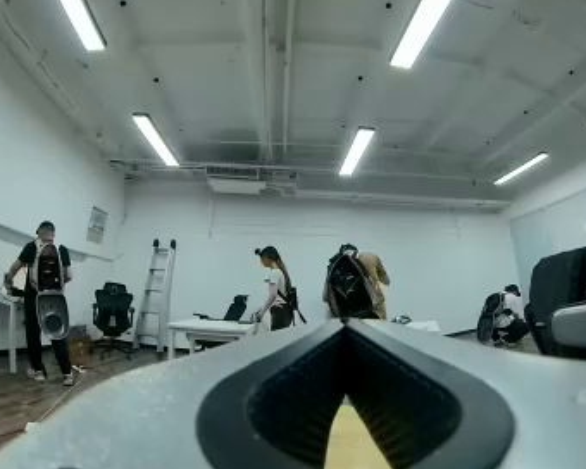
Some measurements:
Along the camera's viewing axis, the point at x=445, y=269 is 447 cm out.
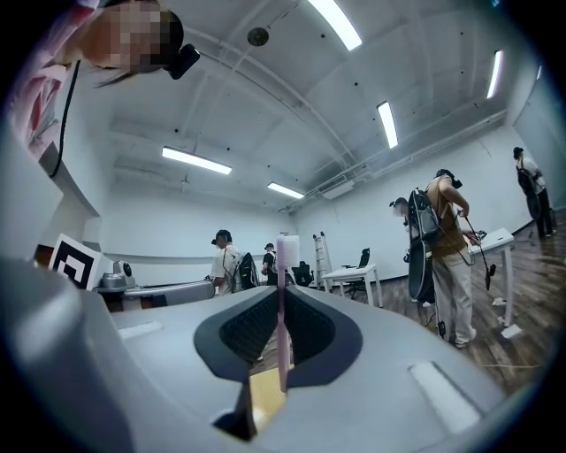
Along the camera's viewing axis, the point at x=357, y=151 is 305 cm out.
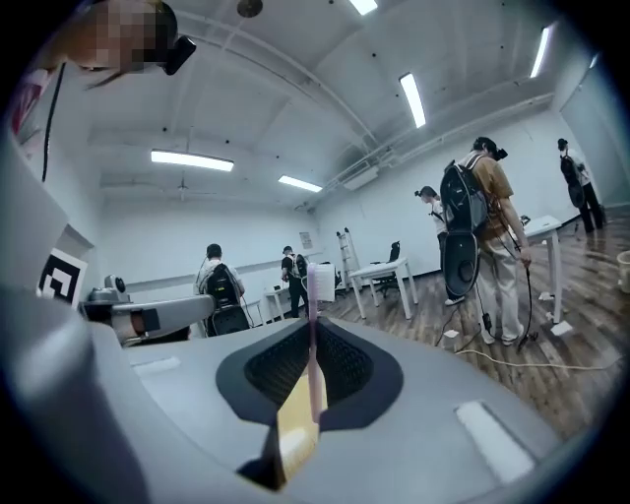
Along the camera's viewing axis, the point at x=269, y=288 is 340 cm out.
